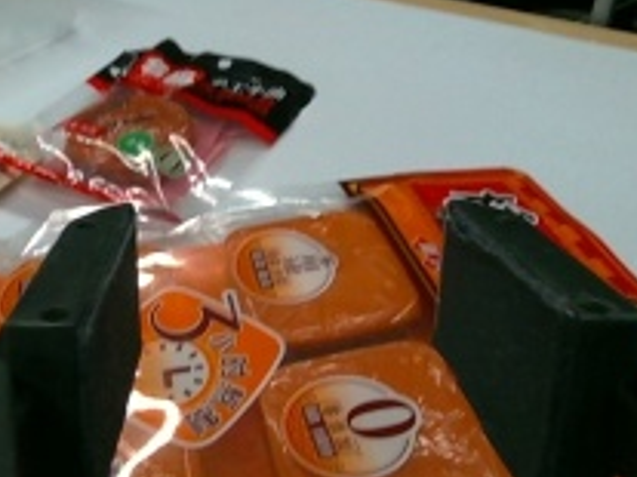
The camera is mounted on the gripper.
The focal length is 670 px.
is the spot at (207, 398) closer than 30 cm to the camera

Yes.

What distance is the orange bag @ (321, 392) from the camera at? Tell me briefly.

Somewhere near 19 cm.

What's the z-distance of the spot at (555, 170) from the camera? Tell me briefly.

Maybe 32 cm.

